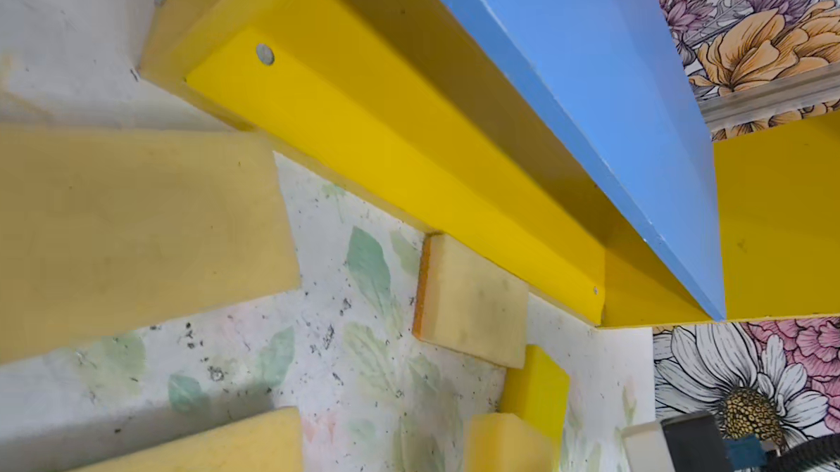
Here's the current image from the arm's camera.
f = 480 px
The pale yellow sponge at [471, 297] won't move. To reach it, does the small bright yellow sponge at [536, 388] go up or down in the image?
Up
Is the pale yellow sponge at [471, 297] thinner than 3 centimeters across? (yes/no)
No
